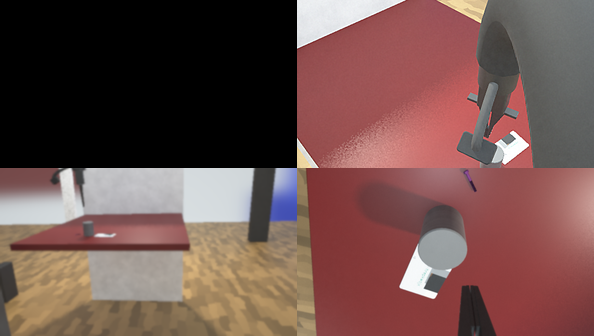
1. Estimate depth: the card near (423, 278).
11.5in.
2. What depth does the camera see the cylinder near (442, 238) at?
7.6in.
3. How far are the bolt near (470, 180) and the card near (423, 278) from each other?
5.7in.
